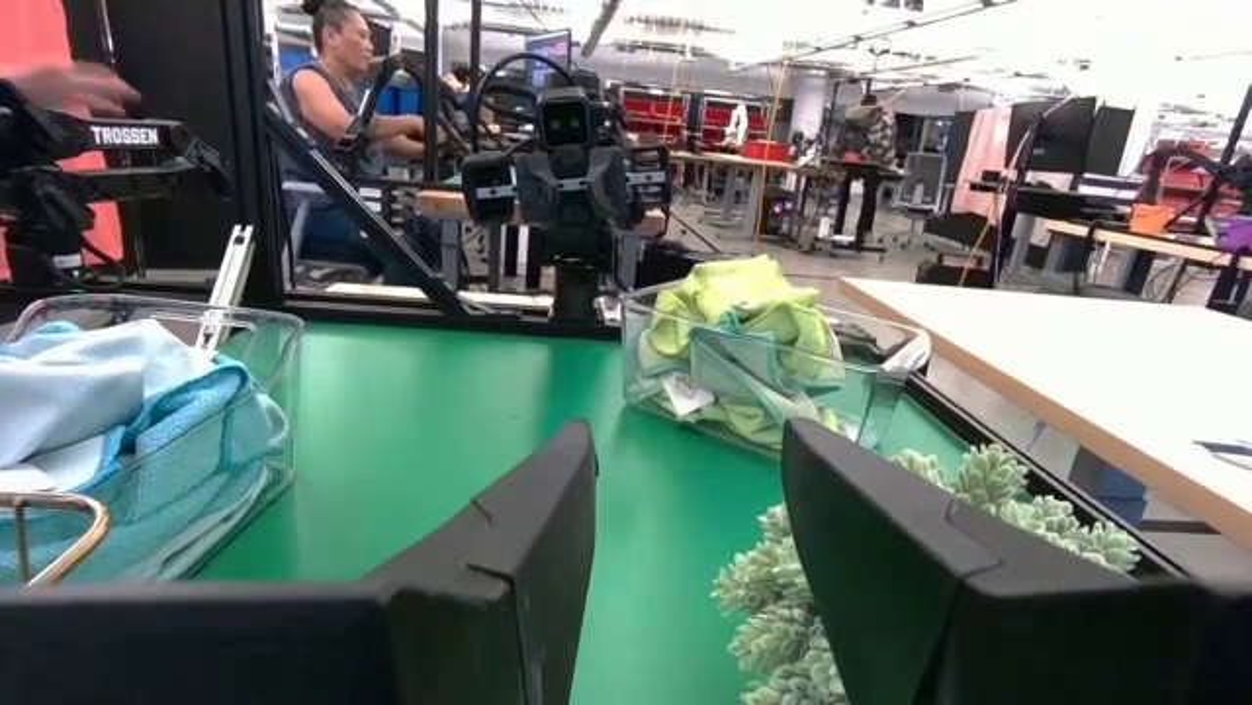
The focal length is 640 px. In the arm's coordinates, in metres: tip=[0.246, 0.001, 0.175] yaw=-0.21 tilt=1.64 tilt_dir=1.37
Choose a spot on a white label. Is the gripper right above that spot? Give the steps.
White label: at (689, 398)
Where the gripper would land: below the picture
Error right in the picture ≈ 0.058 m
Error up in the picture ≈ 0.415 m
Picture right, in the arm's axes = (cos(yaw), sin(yaw)) = (cos(-0.21), sin(-0.21)) = (0.978, -0.208)
Picture up, in the arm's axes = (-sin(yaw), cos(yaw)) = (0.208, 0.978)
Move = error right * picture right + error up * picture up = 0.058 * (0.978, -0.208) + 0.415 * (0.208, 0.978) = (0.143, 0.394) m
Target = tip + move = (0.246, 0.001) + (0.143, 0.394) = (0.389, 0.395) m
Distance to move = sqrt(0.143^2 + 0.394^2) = 0.419 m
Lined up (within 0.02 m)? 0.419 >= 0.02, so no
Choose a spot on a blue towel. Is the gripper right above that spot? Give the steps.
Blue towel: at (163, 453)
Where the gripper would land: below the picture
Error right in the picture ≈ -0.219 m
Error up in the picture ≈ 0.171 m
Picture right, in the arm's axes = (cos(yaw), sin(yaw)) = (cos(-0.21), sin(-0.21)) = (0.978, -0.208)
Picture up, in the arm's axes = (-sin(yaw), cos(yaw)) = (0.208, 0.978)
Move = error right * picture right + error up * picture up = -0.219 * (0.978, -0.208) + 0.171 * (0.208, 0.978) = (-0.179, 0.213) m
Target = tip + move = (0.246, 0.001) + (-0.179, 0.213) = (0.067, 0.214) m
Distance to move = sqrt((-0.179)^2 + 0.213^2) = 0.278 m
Lined up (within 0.02 m)? 0.278 >= 0.02, so no
